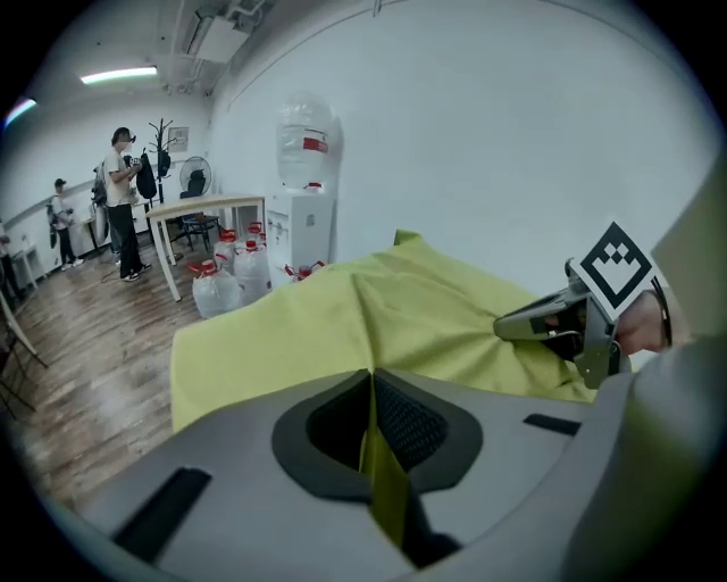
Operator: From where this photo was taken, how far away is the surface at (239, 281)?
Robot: It's 1003 millimetres away.
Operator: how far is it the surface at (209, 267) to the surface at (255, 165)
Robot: The distance is about 1304 millimetres.
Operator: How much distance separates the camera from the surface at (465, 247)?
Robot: Roughly 625 millimetres from the viewpoint.
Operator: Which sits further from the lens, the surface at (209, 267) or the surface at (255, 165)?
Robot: It's the surface at (255, 165).
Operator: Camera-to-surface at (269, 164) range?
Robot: Approximately 1159 millimetres.
